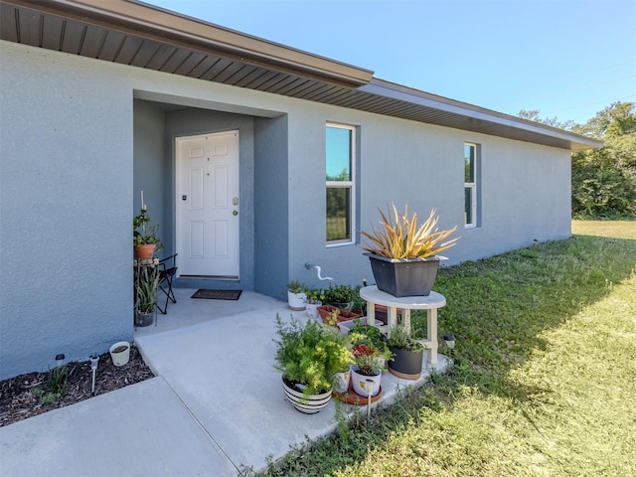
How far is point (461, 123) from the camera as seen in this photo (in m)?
5.68

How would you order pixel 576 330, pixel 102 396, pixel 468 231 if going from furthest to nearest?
1. pixel 468 231
2. pixel 576 330
3. pixel 102 396

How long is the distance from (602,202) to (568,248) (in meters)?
13.1

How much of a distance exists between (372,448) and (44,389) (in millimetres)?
2173

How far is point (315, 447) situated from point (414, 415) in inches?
25.3

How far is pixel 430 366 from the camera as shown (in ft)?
8.25

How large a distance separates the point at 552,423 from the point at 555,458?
31 cm

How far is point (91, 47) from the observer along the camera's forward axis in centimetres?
247

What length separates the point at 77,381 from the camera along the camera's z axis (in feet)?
7.67

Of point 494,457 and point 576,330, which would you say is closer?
point 494,457

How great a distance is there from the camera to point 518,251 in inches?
289

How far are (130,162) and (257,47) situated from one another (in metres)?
1.43

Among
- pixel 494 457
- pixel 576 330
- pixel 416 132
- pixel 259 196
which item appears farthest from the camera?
pixel 416 132

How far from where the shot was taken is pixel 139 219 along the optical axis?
11.1 ft

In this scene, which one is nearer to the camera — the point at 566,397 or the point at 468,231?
the point at 566,397

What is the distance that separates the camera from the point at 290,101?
3.83 meters

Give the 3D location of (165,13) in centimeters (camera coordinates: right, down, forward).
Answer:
(-104, -153, 228)

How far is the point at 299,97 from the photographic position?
386 centimetres

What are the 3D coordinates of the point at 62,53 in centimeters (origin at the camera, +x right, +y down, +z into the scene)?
(-193, -140, 252)

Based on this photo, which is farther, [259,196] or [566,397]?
[259,196]

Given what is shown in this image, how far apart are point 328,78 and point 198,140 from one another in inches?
87.2

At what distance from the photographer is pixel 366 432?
183cm

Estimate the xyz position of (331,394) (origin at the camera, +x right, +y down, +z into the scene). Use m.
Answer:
(0.08, 0.94, 2.02)
